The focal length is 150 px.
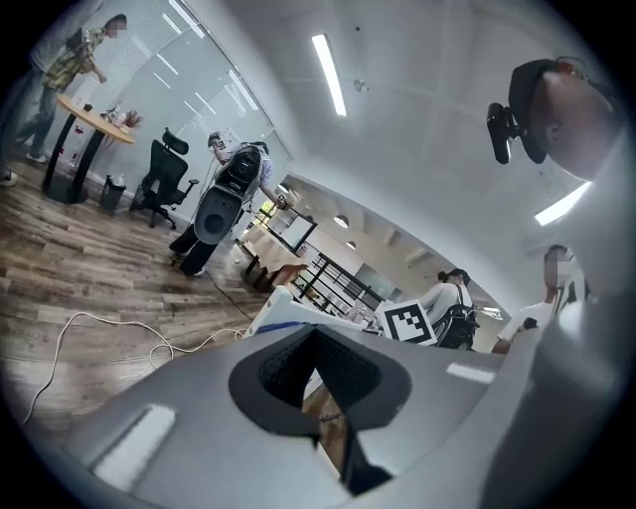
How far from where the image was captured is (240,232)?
130.23 inches

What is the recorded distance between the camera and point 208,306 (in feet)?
3.646

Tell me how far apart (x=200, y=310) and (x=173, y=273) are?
471 mm

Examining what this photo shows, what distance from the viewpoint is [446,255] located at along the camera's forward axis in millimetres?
1992

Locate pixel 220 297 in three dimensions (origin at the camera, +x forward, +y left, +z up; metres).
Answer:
(1.329, 0.929, -0.468)

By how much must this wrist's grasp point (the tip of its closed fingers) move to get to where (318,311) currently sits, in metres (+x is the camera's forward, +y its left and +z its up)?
(0.202, -0.004, -0.078)

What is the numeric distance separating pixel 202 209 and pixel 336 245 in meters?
4.826

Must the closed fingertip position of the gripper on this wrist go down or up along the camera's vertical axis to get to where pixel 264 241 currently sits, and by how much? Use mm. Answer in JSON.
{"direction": "up", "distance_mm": 174}

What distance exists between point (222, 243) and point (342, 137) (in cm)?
364.2

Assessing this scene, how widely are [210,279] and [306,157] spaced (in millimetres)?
3362

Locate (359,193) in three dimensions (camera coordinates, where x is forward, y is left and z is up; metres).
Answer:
(2.704, -0.887, 1.112)

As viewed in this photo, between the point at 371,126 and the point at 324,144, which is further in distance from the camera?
the point at 324,144

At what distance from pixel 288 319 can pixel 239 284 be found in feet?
5.995

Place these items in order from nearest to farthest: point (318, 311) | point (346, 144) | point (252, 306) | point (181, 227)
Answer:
point (318, 311)
point (252, 306)
point (181, 227)
point (346, 144)

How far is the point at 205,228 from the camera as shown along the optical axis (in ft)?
3.399

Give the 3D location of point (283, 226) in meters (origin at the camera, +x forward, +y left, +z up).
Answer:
(2.132, 0.424, 0.363)

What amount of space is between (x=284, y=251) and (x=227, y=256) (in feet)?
3.927

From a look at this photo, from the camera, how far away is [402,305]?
0.603 feet

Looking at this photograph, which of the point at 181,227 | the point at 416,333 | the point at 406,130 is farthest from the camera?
the point at 406,130

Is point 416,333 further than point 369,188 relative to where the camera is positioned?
No

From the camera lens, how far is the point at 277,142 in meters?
2.623

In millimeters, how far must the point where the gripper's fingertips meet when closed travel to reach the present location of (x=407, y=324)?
132

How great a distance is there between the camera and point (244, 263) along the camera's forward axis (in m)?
2.530

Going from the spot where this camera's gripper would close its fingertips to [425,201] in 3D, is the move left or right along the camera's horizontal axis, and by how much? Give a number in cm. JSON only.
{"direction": "right", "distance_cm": 204.4}

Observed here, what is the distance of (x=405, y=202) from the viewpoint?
2.393 meters

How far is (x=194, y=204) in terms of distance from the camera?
2.107 meters
